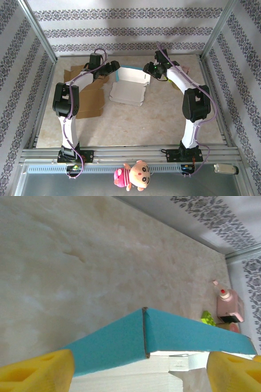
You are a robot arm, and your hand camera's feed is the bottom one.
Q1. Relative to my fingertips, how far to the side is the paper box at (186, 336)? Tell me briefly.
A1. That's 0.032 m right.

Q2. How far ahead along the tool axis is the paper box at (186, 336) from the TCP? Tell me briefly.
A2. About 0.027 m.

